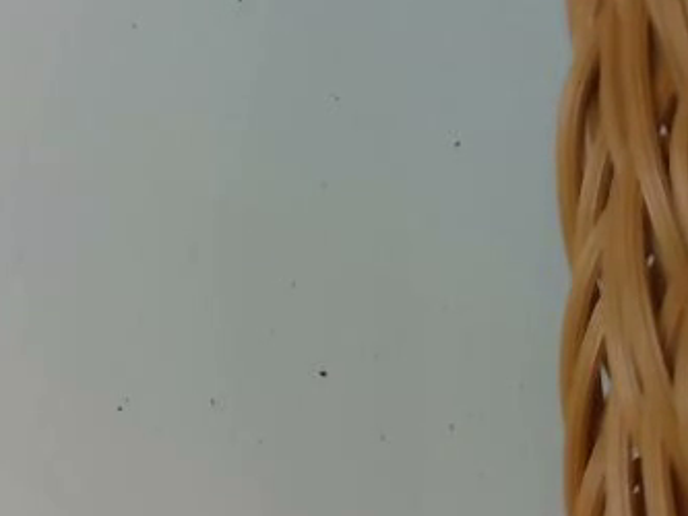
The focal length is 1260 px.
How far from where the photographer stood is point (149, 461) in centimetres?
25.8

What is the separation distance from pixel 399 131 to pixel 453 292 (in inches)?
1.56

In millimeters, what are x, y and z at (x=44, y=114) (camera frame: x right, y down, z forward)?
(-62, -30, 265)

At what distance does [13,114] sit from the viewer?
26.2 cm

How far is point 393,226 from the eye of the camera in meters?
0.290

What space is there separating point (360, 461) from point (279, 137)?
7.4 centimetres

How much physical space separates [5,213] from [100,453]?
0.052m

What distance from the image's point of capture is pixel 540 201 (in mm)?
306

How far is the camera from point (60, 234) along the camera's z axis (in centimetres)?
26.1

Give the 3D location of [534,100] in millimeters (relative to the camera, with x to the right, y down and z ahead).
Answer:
(46, -39, 312)

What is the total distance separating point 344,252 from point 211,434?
2.02 inches

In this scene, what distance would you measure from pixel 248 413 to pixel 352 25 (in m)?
0.094

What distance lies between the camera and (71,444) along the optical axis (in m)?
0.253

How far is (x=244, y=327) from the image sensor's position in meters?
0.272

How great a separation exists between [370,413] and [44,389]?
2.80 inches

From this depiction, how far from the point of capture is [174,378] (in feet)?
0.865

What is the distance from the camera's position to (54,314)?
0.257 meters

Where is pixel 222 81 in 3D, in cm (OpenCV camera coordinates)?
(-2.7, -3.9, 28.1)
